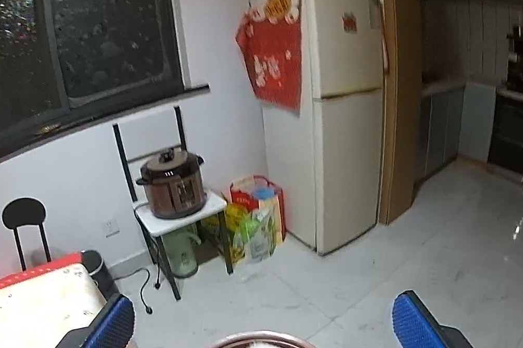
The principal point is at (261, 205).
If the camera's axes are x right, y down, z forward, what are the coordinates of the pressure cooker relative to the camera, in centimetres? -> (-36.8, -10.6, 128.8)
